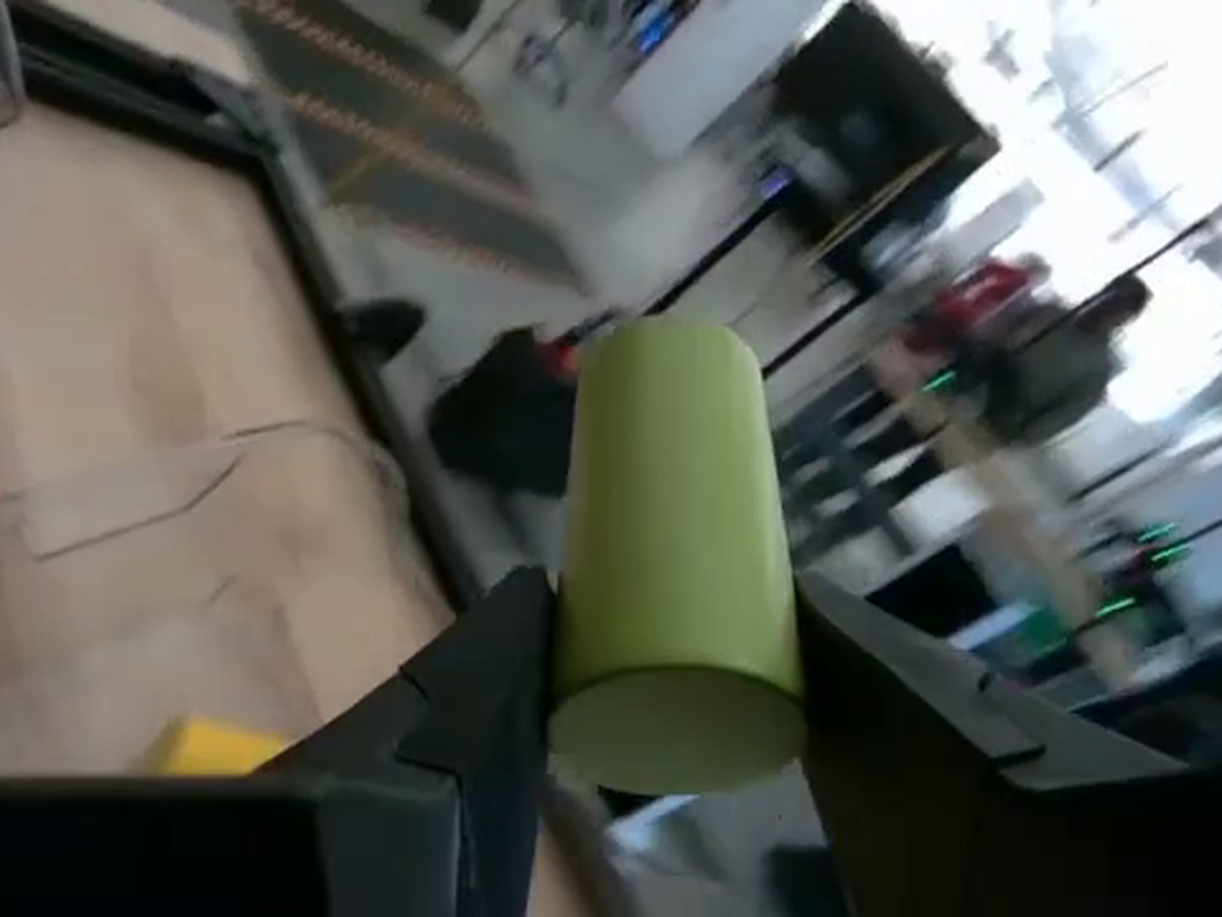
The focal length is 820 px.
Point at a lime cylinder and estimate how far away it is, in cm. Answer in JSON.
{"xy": [673, 551], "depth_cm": 9.1}
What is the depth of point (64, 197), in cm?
43.2
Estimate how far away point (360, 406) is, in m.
0.508
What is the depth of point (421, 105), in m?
3.598
